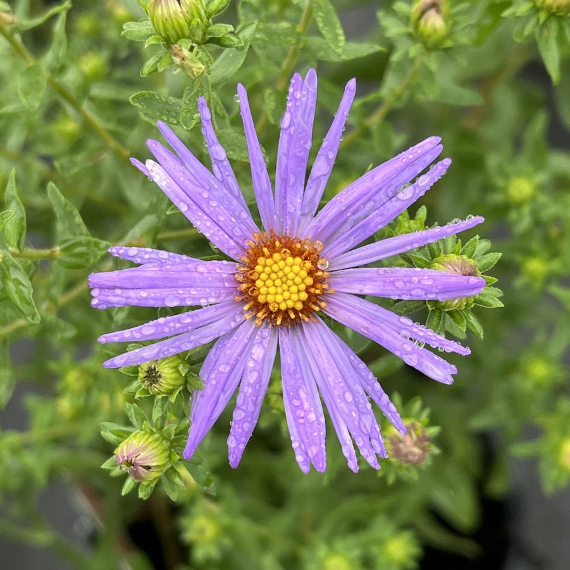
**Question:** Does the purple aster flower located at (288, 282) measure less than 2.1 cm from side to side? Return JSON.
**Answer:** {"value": false}

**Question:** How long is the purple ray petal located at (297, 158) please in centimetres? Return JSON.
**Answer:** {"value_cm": 1.6}

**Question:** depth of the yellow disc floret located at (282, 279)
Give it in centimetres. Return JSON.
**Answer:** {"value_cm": 10.9}

